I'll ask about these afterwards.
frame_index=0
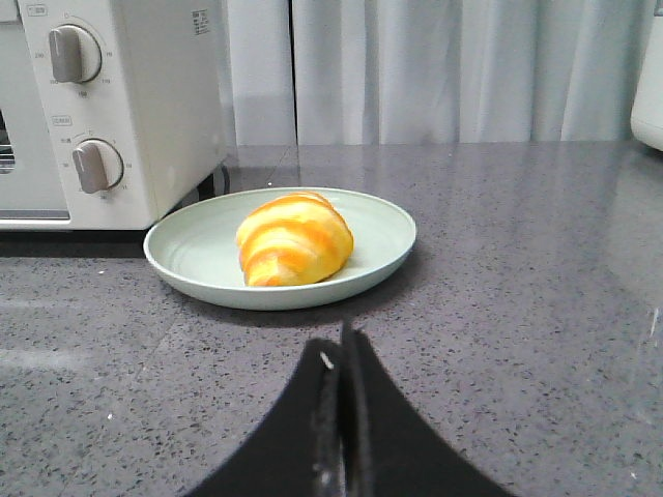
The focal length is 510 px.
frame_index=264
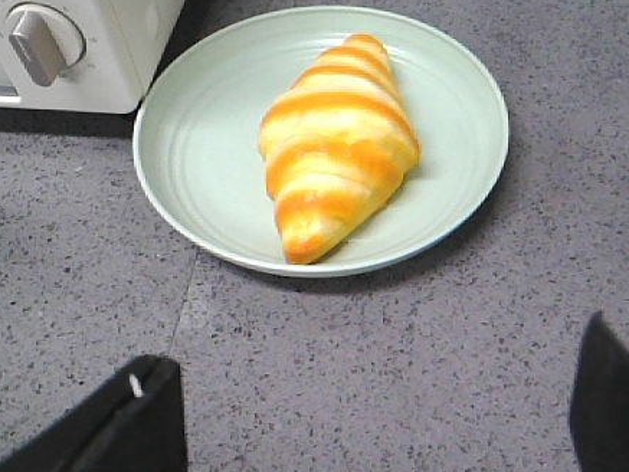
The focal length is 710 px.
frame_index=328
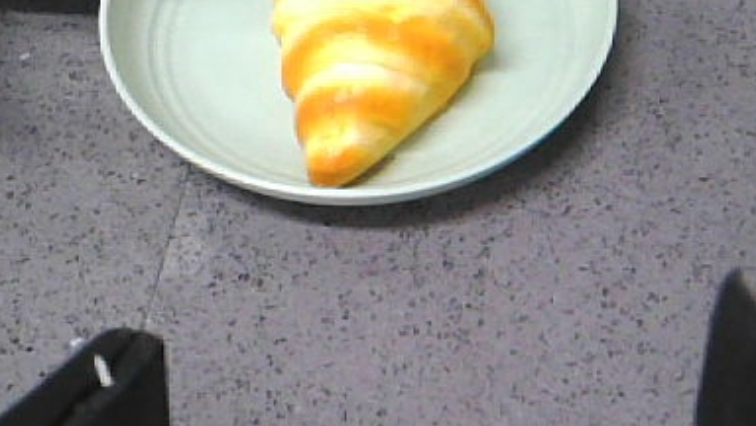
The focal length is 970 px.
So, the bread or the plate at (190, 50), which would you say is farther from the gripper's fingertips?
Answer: the plate
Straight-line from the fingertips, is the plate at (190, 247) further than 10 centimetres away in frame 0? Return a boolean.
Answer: true
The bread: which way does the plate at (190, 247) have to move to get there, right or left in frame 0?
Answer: right
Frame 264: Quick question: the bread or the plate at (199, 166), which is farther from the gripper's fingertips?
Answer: the plate
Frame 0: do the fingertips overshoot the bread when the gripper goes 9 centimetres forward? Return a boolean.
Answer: false
